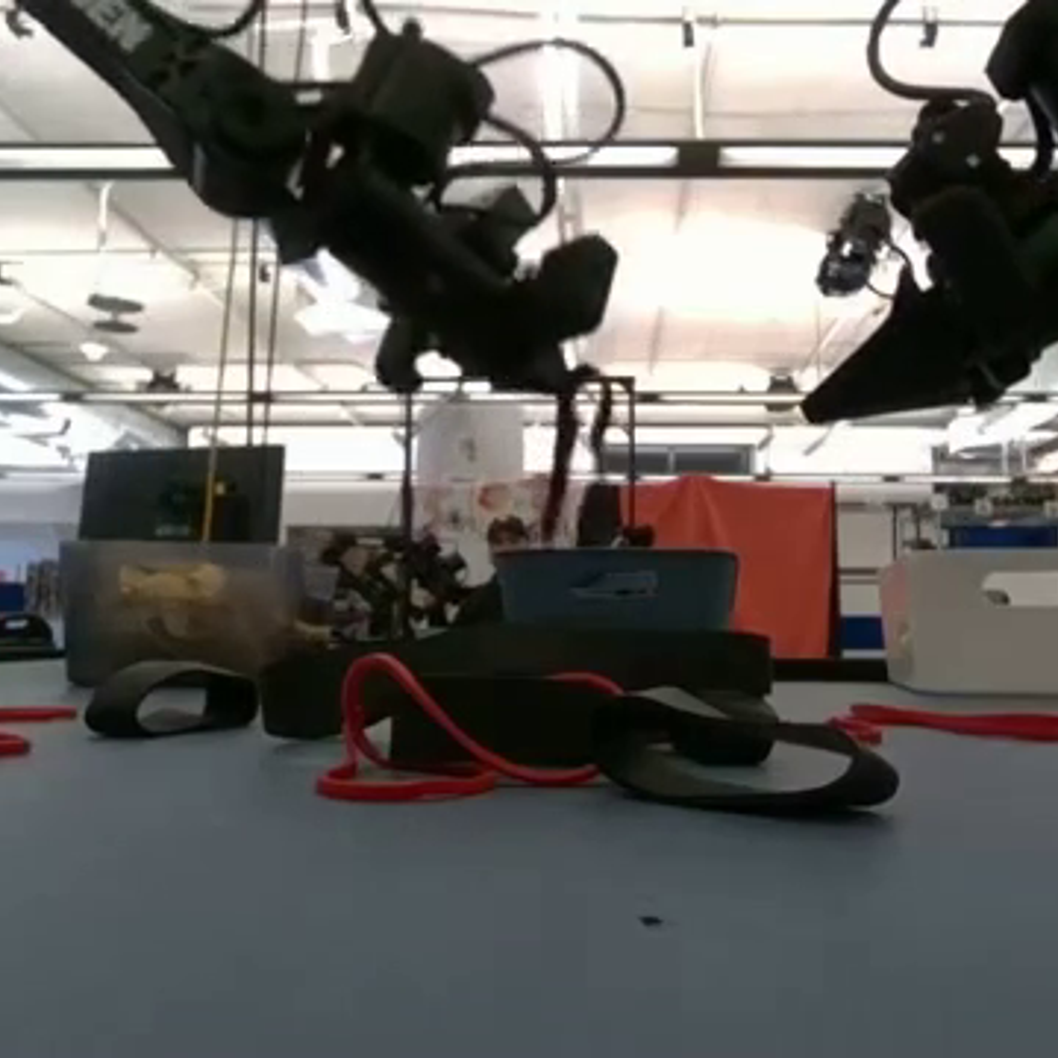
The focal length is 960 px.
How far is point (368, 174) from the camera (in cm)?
50.5
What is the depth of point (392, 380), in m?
0.63
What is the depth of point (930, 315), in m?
0.41
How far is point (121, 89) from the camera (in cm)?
49.6
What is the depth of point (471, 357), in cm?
60.0
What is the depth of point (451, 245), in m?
0.54
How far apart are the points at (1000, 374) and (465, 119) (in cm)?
32.6
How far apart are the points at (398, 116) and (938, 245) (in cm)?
30.7
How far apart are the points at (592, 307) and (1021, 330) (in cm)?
24.0
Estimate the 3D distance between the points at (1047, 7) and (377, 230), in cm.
33.0
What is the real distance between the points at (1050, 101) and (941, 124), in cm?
5.8
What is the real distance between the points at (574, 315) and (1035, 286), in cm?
24.5
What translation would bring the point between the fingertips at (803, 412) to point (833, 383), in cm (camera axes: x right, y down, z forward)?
1.0, -1.2, -1.5
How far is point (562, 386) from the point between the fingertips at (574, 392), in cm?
2.5
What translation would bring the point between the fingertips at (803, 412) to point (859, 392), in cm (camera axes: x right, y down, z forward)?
2.1, -0.7, -2.2
